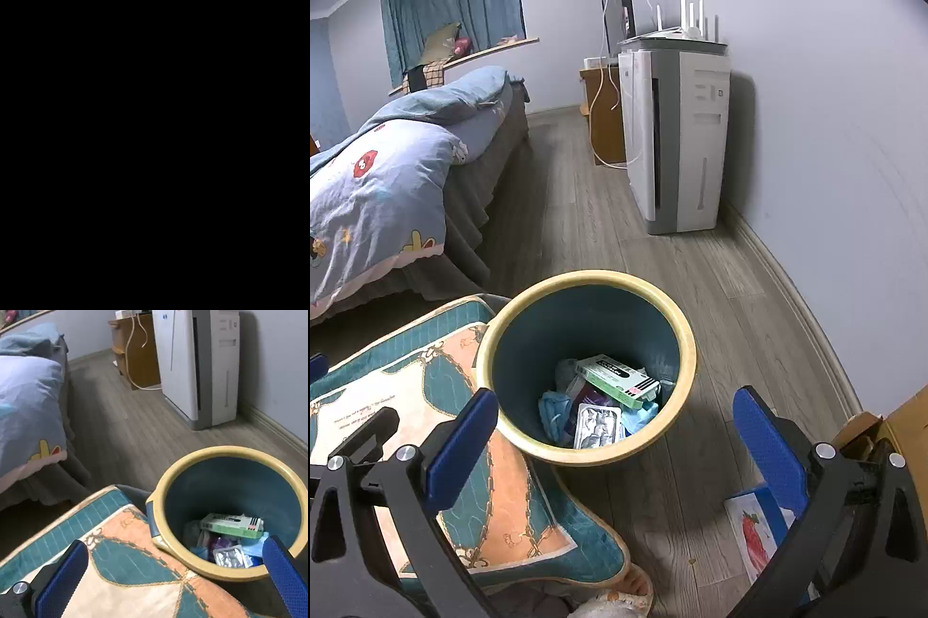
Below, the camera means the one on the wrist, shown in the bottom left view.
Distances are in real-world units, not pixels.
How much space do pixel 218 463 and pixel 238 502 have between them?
0.418 ft

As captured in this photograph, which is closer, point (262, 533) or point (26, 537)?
point (262, 533)

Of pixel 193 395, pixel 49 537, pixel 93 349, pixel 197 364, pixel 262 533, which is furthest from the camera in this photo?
pixel 93 349

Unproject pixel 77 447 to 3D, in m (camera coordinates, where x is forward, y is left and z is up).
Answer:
(0.981, 0.364, 0.080)

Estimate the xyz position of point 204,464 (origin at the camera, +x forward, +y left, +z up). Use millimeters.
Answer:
(409, -96, 1)

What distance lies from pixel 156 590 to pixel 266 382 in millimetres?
832

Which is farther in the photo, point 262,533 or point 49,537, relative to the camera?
point 262,533

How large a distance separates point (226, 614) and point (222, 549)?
8.61 inches

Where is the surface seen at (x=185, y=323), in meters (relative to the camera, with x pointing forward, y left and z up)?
(0.643, -0.095, 0.496)

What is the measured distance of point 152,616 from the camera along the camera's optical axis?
0.757ft

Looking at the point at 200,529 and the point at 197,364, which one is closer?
the point at 200,529

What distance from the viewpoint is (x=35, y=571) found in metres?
0.30

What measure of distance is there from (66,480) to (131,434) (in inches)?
18.55

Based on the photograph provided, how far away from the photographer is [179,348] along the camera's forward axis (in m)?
0.76

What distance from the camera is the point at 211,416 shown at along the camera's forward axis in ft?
2.97

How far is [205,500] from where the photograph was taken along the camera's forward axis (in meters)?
0.46

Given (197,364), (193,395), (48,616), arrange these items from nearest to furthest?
(48,616), (197,364), (193,395)

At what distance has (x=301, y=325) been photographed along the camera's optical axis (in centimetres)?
46.7

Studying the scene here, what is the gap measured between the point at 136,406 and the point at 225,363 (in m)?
0.58

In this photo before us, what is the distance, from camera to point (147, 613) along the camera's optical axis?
234 millimetres

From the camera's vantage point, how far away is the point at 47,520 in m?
0.68

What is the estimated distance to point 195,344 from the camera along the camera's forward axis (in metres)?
0.69

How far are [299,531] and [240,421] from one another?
774mm
